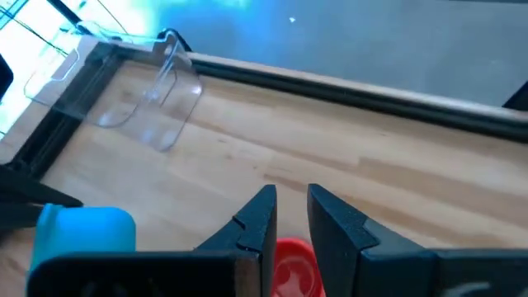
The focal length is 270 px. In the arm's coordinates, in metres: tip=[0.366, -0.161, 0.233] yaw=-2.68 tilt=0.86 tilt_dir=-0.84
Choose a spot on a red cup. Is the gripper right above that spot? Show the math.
Red cup: at (298, 283)
Spot straight below the gripper: (340, 251)
Error right in the image ≈ -0.047 m
Error up in the image ≈ -0.034 m
Image right, in the arm's axes = (cos(yaw), sin(yaw)) = (cos(-2.68), sin(-2.68)) = (-0.895, -0.445)
Image up, in the arm's axes = (-sin(yaw), cos(yaw)) = (0.445, -0.895)
Move = error right * image right + error up * image up = -0.047 * (-0.895, -0.445) + (-0.034) * (0.445, -0.895) = (0.027, 0.051) m
New position = tip + move = (0.366, -0.161) + (0.027, 0.051) = (0.393, -0.110) m
Length of the move = sqrt(0.027^2 + 0.051^2) = 0.058 m
Lined up (within 0.02 m)? 0.058 >= 0.02, so no
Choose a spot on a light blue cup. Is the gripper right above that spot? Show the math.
Light blue cup: at (83, 229)
Spot straight below the gripper: (340, 251)
Error right in the image ≈ -0.113 m
Error up in the image ≈ -0.009 m (measured parallel to the ground, though from here the point appears above the landing spot)
Image right, in the arm's axes = (cos(yaw), sin(yaw)) = (cos(-2.68), sin(-2.68)) = (-0.895, -0.445)
Image up, in the arm's axes = (-sin(yaw), cos(yaw)) = (0.445, -0.895)
Move = error right * image right + error up * image up = -0.113 * (-0.895, -0.445) + (-0.009) * (0.445, -0.895) = (0.097, 0.058) m
New position = tip + move = (0.366, -0.161) + (0.097, 0.058) = (0.463, -0.103) m
Length of the move = sqrt(0.097^2 + 0.058^2) = 0.113 m
Lined up (within 0.02 m)? 0.113 >= 0.02, so no
